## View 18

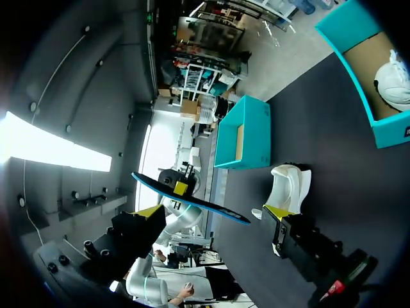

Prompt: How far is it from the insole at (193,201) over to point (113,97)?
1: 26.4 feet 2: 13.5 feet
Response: 2: 13.5 feet

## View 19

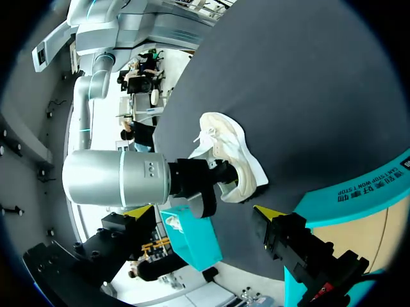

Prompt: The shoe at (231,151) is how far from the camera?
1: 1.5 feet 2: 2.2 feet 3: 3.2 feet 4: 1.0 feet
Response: 4: 1.0 feet

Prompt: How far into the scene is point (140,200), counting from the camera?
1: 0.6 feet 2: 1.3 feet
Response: 1: 0.6 feet

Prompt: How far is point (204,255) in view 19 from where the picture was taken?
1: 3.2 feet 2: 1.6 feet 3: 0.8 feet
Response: 2: 1.6 feet

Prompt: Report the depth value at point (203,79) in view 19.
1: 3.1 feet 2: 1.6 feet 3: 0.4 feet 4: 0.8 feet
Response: 2: 1.6 feet

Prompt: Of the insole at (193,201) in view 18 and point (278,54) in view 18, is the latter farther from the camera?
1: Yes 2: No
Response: 1: Yes

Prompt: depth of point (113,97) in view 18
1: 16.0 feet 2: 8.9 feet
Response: 2: 8.9 feet

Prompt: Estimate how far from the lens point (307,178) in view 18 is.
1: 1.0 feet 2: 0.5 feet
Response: 1: 1.0 feet

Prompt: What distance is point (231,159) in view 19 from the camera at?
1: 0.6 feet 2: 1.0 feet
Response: 2: 1.0 feet

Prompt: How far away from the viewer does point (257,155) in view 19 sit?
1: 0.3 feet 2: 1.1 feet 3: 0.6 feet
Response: 2: 1.1 feet

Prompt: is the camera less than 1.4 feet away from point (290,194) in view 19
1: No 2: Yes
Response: 2: Yes

